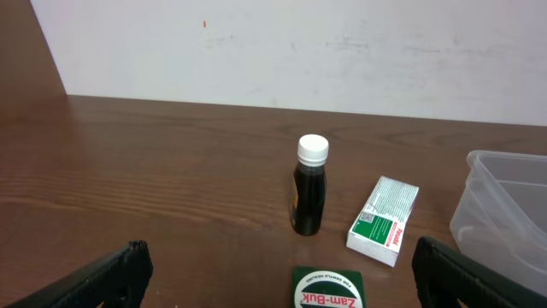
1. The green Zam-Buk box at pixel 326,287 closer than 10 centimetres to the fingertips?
no
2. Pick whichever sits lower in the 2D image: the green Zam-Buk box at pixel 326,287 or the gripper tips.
the green Zam-Buk box at pixel 326,287
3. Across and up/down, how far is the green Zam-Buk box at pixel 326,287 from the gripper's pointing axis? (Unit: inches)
1.7 inches right, 5.2 inches down
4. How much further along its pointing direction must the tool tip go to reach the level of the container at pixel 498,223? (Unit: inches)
5.2 inches
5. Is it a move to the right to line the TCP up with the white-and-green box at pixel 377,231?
yes
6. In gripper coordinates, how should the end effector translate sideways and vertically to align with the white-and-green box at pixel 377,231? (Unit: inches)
4.2 inches right, 4.9 inches down
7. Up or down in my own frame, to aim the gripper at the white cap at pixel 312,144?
down
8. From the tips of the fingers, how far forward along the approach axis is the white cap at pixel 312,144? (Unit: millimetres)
173 millimetres
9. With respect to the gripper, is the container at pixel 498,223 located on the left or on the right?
right
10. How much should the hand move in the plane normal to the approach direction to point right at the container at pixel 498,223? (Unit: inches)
8.3 inches right, 3.9 inches down
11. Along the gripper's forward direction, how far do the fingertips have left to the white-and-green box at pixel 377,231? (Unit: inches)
6.0 inches
